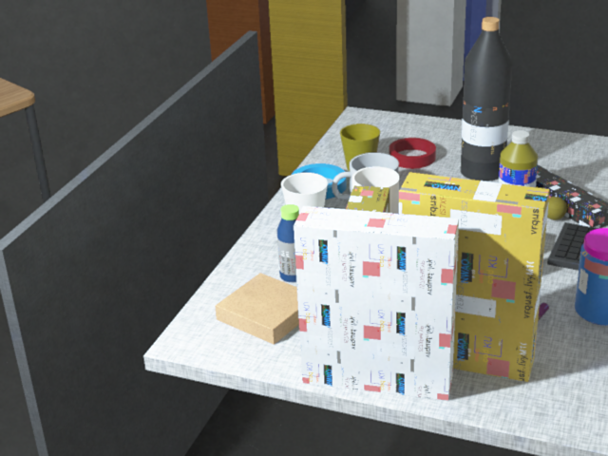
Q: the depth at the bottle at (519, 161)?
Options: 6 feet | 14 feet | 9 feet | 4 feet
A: 6 feet
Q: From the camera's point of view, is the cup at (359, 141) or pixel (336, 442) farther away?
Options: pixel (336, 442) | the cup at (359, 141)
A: pixel (336, 442)
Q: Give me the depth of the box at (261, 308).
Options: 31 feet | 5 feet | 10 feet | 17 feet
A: 5 feet
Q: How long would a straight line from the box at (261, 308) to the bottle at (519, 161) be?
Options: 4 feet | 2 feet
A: 2 feet
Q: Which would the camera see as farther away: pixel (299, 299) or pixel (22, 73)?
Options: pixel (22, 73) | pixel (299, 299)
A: pixel (22, 73)
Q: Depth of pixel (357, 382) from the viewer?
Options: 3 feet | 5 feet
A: 5 feet
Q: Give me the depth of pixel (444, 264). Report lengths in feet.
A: 4 feet
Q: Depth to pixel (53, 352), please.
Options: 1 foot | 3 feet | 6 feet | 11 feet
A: 6 feet
